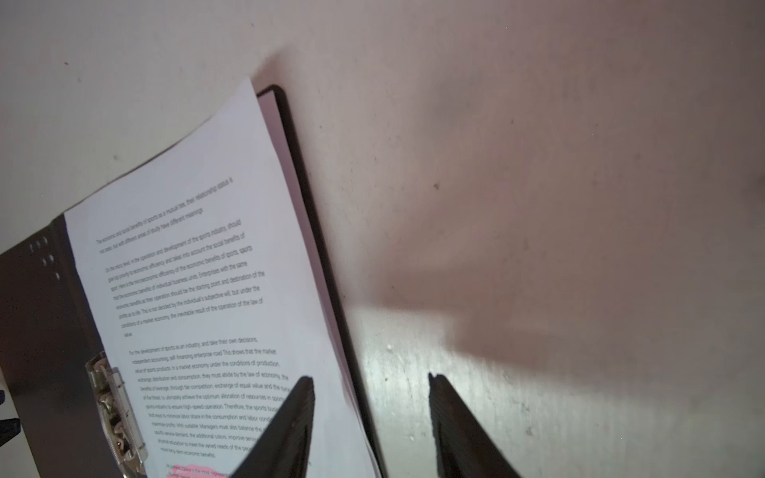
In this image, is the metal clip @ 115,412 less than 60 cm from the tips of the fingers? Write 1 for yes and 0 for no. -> 1
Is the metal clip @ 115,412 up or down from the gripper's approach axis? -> down
